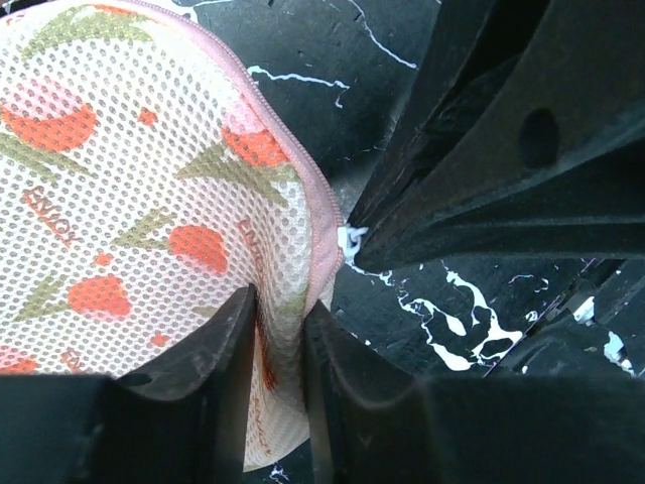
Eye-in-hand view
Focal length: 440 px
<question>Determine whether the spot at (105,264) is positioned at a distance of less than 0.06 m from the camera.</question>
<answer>No</answer>
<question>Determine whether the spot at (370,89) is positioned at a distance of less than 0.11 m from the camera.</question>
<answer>No</answer>
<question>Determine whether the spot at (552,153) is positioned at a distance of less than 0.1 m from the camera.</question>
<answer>Yes</answer>
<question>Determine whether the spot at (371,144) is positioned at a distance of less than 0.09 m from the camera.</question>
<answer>No</answer>
